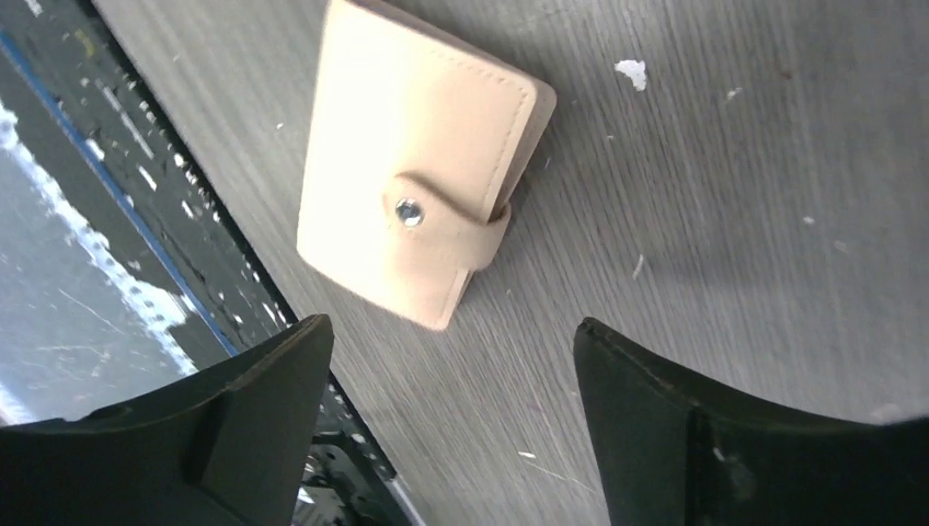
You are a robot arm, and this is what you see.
<question>I want to know the distance between the gripper fingertips and the card holder at (431, 114).</question>
<answer>6.5 centimeters.</answer>
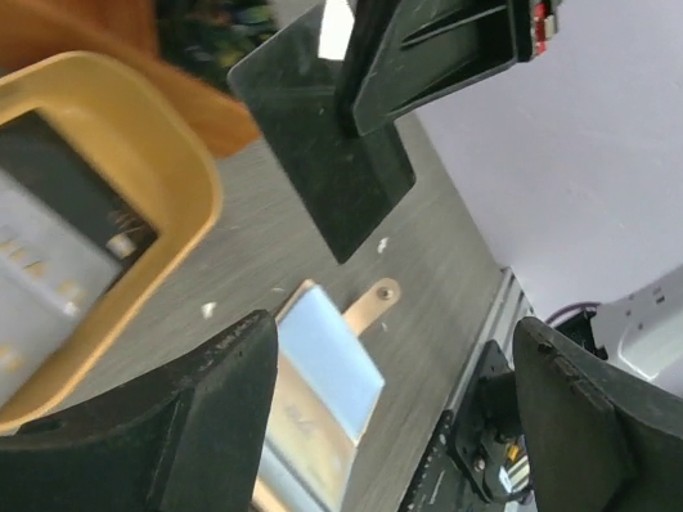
<question>I want to know the distance between the gripper fingertips and the patterned cloth at (215, 13).</question>
<answer>25.6 centimeters.</answer>
